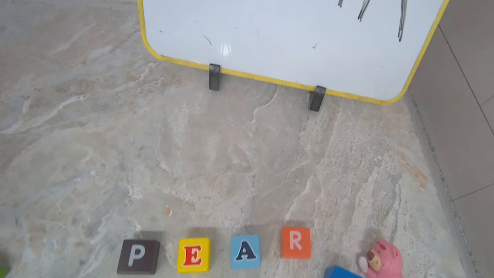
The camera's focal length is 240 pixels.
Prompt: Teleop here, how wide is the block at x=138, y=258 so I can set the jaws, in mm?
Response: 34 mm.

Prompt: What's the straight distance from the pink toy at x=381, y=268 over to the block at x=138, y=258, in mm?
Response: 242 mm.

